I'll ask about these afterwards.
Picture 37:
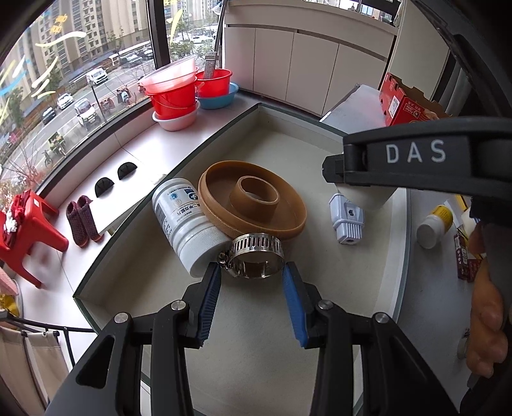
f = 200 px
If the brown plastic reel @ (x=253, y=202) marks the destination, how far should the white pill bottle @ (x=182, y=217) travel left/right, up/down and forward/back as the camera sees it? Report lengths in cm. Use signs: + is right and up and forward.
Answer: (4.5, 1.0, 0.5)
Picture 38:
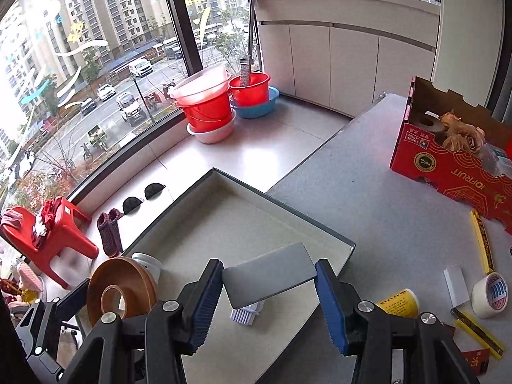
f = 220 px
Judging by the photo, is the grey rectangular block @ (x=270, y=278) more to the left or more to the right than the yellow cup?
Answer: left
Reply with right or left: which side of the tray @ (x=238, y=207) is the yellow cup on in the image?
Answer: right
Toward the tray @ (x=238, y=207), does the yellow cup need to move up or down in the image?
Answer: up
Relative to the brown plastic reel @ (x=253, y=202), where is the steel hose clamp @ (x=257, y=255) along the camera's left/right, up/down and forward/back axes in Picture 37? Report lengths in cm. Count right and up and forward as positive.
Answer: (0.3, -3.2, -1.4)
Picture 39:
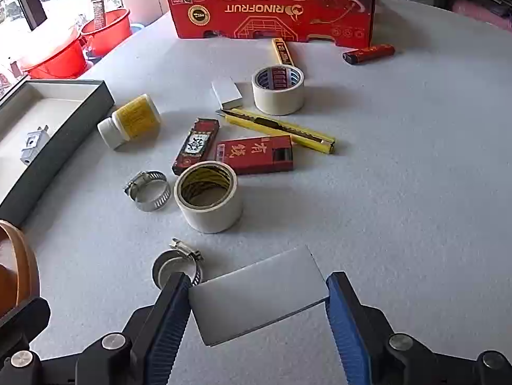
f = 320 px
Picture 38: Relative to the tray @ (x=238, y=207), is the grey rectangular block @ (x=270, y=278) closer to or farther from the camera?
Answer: closer
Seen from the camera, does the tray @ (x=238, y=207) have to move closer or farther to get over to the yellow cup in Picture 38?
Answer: closer
